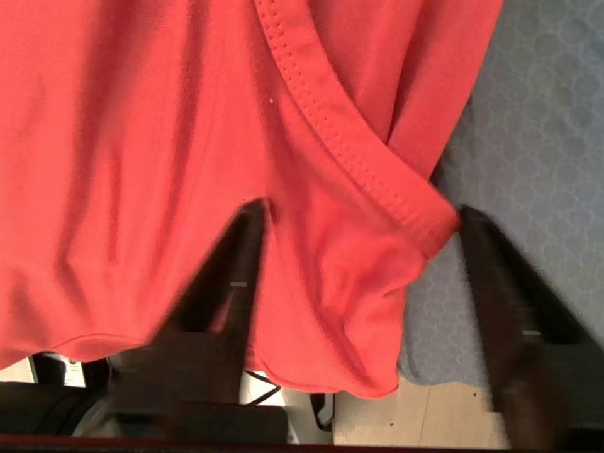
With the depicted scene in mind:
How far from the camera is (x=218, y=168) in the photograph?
0.456 ft

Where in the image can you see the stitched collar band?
(338,126)

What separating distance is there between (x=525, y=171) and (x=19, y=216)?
18.8 cm

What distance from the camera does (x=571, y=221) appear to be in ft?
0.43

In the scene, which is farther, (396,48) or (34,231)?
(34,231)

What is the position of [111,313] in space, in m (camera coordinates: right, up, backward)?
(-0.082, -0.038, -0.180)

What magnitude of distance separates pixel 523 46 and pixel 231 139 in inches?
3.75

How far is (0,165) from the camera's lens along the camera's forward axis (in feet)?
0.51

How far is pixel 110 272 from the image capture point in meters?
0.17

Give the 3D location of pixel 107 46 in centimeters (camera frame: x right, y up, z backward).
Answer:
(-6.0, 5.6, -12.8)

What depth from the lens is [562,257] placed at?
0.14 m

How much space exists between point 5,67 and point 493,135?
161 mm

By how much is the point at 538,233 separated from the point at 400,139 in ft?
0.21

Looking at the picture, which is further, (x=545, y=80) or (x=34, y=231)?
(x=34, y=231)

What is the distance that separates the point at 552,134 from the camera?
0.12m

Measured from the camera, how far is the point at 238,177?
0.450 ft

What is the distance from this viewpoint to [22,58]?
133 mm
